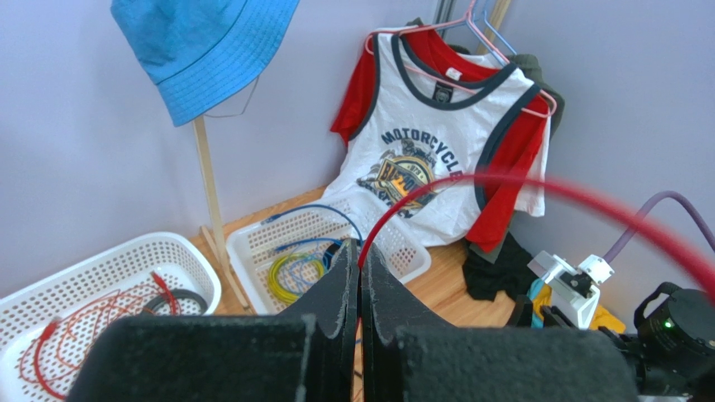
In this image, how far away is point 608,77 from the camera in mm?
627

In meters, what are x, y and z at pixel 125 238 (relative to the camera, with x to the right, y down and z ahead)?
(-0.471, 0.067, 0.713)

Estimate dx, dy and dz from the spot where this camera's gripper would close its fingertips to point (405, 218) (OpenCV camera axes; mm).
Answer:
(101, 14, 704)

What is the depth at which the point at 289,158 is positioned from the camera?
0.860 m

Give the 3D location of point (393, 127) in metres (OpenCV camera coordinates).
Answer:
(0.070, -0.176, 0.823)

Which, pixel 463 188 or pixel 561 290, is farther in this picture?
pixel 463 188

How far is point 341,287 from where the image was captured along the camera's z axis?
93 millimetres

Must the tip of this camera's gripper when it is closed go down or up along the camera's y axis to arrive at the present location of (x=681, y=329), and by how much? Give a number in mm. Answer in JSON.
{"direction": "down", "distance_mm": 81}

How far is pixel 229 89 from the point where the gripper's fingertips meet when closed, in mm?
322

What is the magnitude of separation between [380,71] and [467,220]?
0.371m

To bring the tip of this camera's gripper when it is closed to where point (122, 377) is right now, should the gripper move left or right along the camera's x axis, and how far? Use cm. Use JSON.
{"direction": "left", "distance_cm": 1.9}

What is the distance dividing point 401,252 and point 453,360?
2.557ft

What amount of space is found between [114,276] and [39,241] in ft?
0.438

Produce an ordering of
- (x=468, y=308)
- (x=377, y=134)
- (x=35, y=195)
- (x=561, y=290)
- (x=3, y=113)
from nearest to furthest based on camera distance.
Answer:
(x=561, y=290), (x=3, y=113), (x=35, y=195), (x=468, y=308), (x=377, y=134)

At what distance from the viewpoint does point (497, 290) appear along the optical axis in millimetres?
818

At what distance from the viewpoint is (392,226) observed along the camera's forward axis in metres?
0.808

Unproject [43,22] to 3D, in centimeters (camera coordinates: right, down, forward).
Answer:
(-40.3, -23.0, 45.4)

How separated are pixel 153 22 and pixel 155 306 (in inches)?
20.60

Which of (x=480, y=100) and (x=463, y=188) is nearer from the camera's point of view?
(x=480, y=100)

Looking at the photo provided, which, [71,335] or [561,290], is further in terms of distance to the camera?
[71,335]

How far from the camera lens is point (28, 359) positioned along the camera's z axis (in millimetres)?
594

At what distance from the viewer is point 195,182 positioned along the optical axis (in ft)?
2.423

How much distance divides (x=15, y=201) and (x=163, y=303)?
282 mm

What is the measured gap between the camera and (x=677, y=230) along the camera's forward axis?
2.078 ft

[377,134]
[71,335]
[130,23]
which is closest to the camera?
[130,23]

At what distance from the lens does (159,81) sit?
403 mm

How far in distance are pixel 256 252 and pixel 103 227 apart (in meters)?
0.284
